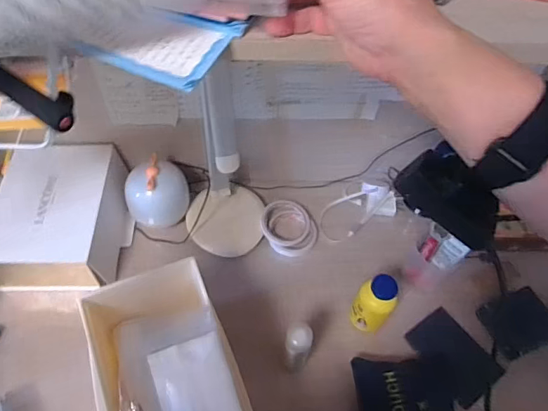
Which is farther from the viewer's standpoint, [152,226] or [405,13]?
[152,226]

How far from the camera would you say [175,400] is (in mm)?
447

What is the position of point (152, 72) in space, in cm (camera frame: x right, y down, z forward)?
(-8.2, -8.9, 27.6)

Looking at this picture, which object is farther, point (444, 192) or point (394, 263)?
point (394, 263)

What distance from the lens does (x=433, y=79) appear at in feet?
0.825

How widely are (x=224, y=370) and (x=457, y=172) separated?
32.9 centimetres

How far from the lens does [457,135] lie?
10.42 inches

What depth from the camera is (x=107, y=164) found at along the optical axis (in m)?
0.745

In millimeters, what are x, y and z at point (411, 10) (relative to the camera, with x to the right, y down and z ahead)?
(76, -109, 240)

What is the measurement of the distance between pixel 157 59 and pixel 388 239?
0.574m

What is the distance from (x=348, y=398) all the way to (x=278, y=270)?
0.226 m

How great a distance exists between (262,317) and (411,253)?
0.273 meters

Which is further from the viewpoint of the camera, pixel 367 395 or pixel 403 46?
pixel 367 395

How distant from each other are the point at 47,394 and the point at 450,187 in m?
0.652

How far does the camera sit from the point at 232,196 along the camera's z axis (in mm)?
803

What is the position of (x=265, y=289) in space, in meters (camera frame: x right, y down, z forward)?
(-0.016, 0.141, 0.733)

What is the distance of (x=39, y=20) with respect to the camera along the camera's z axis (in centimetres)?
22.2

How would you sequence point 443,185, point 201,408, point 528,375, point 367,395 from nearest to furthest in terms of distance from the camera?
1. point 443,185
2. point 201,408
3. point 367,395
4. point 528,375

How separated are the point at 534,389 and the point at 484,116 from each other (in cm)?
66.0

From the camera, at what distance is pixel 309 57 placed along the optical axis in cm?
34.8

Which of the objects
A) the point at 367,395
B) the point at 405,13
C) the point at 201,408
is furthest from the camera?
the point at 367,395

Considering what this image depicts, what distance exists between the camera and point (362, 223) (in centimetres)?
82.3

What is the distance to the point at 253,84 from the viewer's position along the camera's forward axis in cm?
68.1
